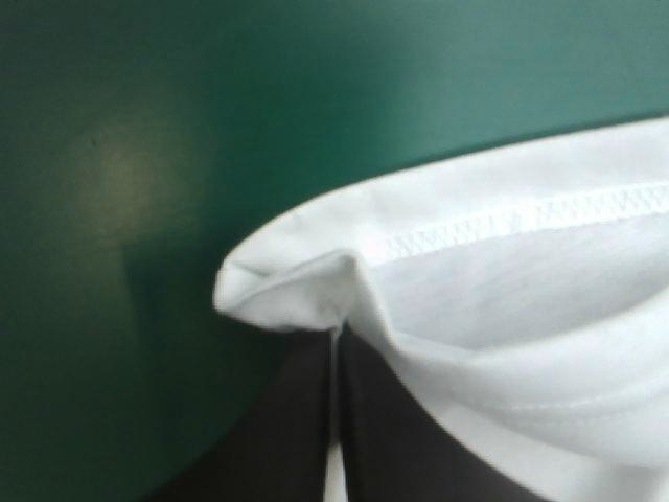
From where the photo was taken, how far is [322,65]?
0.103 m

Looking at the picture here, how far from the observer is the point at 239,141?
109 millimetres

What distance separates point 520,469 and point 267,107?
11.0cm

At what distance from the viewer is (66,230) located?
0.380ft

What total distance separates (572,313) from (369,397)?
0.062 m

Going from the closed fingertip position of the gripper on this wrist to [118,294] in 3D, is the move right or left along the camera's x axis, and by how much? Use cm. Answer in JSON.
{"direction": "left", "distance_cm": 5.1}

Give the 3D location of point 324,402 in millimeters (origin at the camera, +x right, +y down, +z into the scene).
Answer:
(-1, 32, 93)

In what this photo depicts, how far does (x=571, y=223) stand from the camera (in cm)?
11.5

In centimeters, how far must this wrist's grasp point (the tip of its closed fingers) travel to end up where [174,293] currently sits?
4.1

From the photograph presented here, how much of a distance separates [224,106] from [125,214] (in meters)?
0.033

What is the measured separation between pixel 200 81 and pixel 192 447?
3.65 inches

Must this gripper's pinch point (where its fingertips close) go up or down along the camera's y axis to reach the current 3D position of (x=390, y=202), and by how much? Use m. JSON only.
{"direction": "up", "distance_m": 0.037}

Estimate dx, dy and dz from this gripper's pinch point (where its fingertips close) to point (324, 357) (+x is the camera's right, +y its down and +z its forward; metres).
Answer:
(-0.003, -0.006, -0.021)

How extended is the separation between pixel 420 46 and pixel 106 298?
0.089m

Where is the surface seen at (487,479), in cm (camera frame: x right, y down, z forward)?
(1.9, 3.0, 6.2)

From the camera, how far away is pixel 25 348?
0.415ft

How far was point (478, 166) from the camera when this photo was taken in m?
0.110

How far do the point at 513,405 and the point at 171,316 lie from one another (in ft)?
0.275

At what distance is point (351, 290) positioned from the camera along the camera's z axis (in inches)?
4.47

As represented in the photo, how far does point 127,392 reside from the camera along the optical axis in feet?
0.426

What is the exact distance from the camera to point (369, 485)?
0.060 m

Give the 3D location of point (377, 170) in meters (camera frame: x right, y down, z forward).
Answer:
(0.010, -0.012, 0.110)
